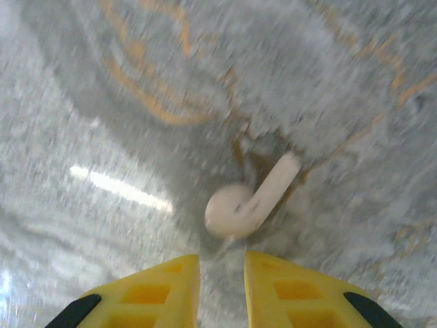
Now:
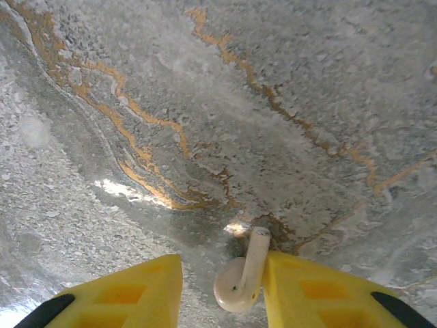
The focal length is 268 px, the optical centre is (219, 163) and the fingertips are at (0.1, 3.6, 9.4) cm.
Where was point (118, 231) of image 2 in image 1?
[97, 155]
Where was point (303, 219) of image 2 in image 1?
[315, 136]
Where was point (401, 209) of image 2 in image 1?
[424, 124]
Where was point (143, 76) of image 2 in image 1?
out of view
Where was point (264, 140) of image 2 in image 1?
[279, 33]
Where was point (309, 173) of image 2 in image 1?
[327, 78]
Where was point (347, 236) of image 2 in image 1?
[361, 159]
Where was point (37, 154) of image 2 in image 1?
[3, 50]
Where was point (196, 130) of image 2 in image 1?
[200, 18]
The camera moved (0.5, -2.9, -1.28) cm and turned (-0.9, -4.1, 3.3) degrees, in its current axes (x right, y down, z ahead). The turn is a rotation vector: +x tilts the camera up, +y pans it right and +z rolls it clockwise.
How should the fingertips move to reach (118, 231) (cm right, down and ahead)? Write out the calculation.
Match in image 1: (97, 155)
Lens distortion: small
Without the rotation = (97, 155) rotated by (0.9, 4.1, -3.3) degrees = (119, 157)
Disparity in y = 157 - 231 = -74 px
Pixels from centre = 157 - 163 = -6 px
Depth = (focal length * move down - pixels from centre * move ahead) / disparity = (268 * (-2.9) - (-6) * (-1.28)) / (-74) = (-777.2 - 7.68) / (-74) = -784.88 / (-74) = 10.6 cm
Right of the camera = (x - centre x) * depth / focal length = (118 - 219) * 10.6 / 268 = -4.0 cm
Down from the camera = (y - centre y) * depth / focal length = (231 - 163) * 10.6 / 268 = 2.7 cm
From the fingertips = (right, down, depth) - fingertips = (-4.0, 2.7, 10.6) - (0.1, 3.6, 9.4) = (-4.1, -0.9, 1.2) cm
Between the fingers? maybe
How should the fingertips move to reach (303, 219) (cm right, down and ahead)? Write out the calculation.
Match in image 1: (315, 136)
Lens distortion: small
Without the rotation = (315, 136) rotated by (0.9, 4.1, -3.3) degrees = (336, 125)
Disparity in y = 125 - 219 = -94 px
Pixels from centre = 125 - 163 = -38 px
Depth = (focal length * move down - pixels from centre * move ahead) / disparity = (268 * (-2.9) - (-38) * (-1.28)) / (-94) = (-777.2 - 48.64) / (-94) = -825.84 / (-94) = 8.8 cm
Right of the camera = (x - centre x) * depth / focal length = (303 - 219) * 8.8 / 268 = 2.8 cm
Down from the camera = (y - centre y) * depth / focal length = (219 - 163) * 8.8 / 268 = 1.8 cm
From the fingertips = (right, down, depth) - fingertips = (2.8, 1.8, 8.8) - (0.1, 3.6, 9.4) = (2.7, -1.8, -0.6) cm
Between the fingers? maybe
